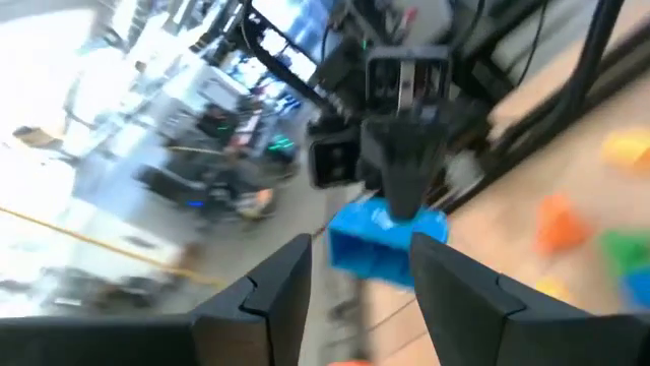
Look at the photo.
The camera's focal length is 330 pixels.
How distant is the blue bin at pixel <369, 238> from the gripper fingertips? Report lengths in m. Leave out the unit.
0.067
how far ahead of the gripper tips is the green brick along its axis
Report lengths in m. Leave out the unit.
0.222
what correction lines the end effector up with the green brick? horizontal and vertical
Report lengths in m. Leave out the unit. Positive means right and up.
[+0.321, -0.128]
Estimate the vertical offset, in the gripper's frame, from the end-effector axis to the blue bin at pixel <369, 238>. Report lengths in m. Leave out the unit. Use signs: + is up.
-0.030
